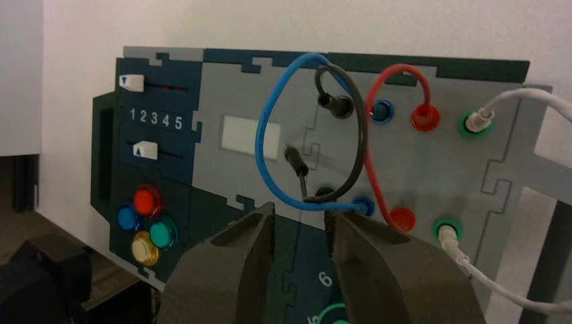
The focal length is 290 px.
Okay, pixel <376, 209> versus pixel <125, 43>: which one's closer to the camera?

pixel <376, 209>

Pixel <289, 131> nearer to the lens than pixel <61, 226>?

yes

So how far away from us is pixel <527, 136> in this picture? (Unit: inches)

5.2 inches

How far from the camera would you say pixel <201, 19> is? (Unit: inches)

12.9 inches

